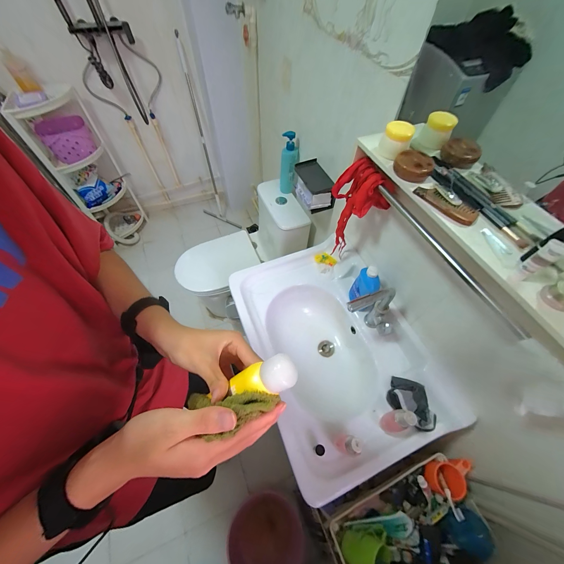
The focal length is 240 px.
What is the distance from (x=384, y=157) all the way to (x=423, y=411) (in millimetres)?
677

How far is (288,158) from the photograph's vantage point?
111.1cm

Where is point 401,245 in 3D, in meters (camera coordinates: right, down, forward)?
(0.351, -0.108, 0.714)

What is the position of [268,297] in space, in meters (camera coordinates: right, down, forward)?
(-0.053, 0.059, 0.925)

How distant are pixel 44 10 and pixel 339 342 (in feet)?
7.069

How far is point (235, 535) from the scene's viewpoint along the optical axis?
110.0 cm

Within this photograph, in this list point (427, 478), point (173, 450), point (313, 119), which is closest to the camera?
point (173, 450)

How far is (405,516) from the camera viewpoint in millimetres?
680

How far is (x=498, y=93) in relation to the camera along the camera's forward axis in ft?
6.157

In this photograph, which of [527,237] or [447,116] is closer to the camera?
[527,237]

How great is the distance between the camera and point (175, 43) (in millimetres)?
1512

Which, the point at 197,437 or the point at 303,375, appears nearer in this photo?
the point at 197,437

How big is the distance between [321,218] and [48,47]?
1813 millimetres

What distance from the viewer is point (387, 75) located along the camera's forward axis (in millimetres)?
582

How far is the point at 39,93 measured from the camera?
131.9cm

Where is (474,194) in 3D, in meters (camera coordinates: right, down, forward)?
(0.374, -0.171, 0.473)

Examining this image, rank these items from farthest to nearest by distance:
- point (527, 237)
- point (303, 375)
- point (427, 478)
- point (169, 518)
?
point (169, 518) > point (303, 375) > point (427, 478) > point (527, 237)

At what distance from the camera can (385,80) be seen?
0.602 metres

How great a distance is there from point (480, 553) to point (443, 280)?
0.738 meters

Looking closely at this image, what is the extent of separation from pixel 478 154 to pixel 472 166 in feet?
0.079

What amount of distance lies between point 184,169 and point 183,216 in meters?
0.407

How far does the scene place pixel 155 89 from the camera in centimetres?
155.7

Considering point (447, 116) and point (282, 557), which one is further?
point (282, 557)
